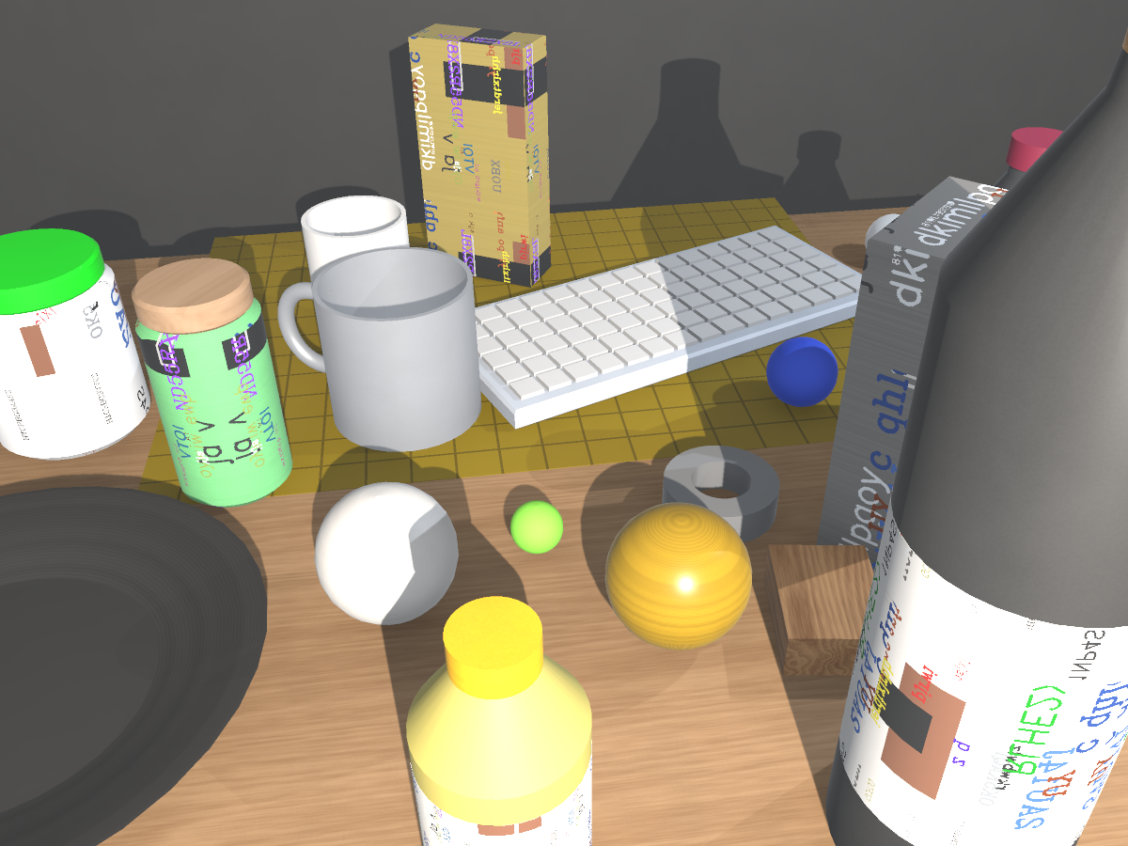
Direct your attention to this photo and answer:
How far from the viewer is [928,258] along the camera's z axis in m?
0.42

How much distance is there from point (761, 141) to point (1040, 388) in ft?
3.14

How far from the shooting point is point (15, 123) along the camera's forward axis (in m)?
1.04

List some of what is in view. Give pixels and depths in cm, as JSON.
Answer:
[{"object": "keyboard", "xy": [655, 321], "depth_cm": 69.7}, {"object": "mug", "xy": [394, 359], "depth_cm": 57.4}]

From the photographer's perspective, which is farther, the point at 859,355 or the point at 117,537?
the point at 117,537

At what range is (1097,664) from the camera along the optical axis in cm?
29.0

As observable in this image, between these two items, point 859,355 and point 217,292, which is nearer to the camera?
point 859,355

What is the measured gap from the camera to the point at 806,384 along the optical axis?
616 millimetres

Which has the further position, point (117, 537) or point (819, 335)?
point (819, 335)

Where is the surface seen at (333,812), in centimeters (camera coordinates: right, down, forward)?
(-9.2, 15.5, 41.4)

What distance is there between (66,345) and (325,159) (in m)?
0.58

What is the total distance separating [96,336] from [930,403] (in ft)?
1.53

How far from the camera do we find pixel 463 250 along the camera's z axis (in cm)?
78.1

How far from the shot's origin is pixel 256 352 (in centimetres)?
53.0

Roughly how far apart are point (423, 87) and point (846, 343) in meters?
0.34

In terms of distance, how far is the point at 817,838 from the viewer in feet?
1.32

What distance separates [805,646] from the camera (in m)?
0.46

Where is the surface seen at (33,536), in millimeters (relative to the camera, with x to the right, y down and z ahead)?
(-273, 58, 535)
